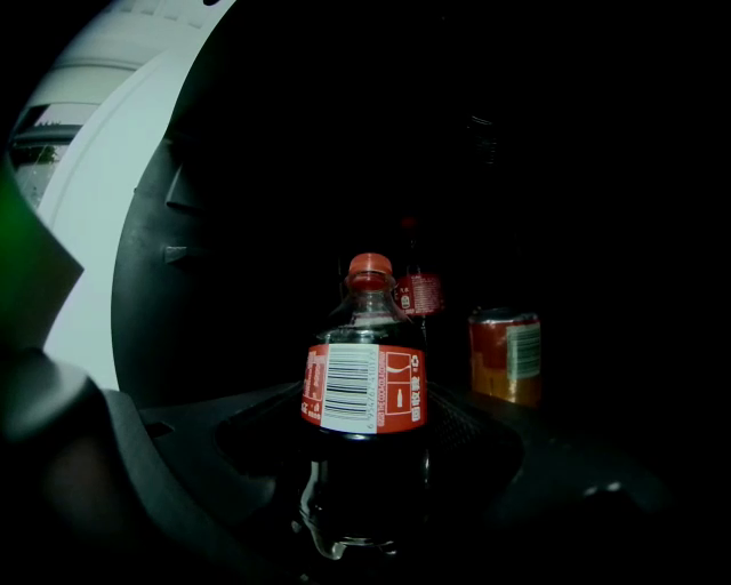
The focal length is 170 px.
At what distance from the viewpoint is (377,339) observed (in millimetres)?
67

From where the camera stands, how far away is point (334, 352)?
0.210 ft

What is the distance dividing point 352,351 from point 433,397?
0.044 metres

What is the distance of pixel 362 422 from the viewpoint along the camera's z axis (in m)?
0.051

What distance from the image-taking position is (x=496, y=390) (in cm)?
9.4

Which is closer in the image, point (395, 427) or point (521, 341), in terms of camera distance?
point (395, 427)

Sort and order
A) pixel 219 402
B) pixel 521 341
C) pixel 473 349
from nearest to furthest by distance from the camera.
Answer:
pixel 219 402
pixel 521 341
pixel 473 349

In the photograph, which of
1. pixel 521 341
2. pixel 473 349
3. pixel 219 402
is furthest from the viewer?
pixel 473 349

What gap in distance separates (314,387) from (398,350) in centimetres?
3.6

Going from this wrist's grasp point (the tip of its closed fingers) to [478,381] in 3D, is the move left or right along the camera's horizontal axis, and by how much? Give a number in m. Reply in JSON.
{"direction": "right", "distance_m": 0.092}

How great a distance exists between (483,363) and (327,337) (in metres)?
0.111

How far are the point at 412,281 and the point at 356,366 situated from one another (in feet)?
0.454

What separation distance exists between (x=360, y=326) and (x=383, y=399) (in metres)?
0.030

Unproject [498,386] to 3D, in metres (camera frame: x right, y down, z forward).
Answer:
(0.092, 0.065, 0.094)

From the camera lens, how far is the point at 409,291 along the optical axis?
18.2 centimetres

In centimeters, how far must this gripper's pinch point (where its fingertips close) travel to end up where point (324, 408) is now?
5.2

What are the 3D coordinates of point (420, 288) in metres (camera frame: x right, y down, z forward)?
(0.059, -0.005, 0.179)

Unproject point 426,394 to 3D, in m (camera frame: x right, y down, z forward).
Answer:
(0.028, 0.047, 0.070)

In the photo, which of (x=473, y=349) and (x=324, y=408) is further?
(x=473, y=349)

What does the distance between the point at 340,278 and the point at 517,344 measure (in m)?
0.251

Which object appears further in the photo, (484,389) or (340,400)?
(484,389)

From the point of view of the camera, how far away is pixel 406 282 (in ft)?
0.611

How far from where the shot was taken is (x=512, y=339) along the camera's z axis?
9.2cm

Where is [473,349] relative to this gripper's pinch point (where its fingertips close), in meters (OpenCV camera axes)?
(0.089, -0.010, 0.010)

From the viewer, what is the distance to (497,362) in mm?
97

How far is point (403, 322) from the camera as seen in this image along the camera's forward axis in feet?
0.258
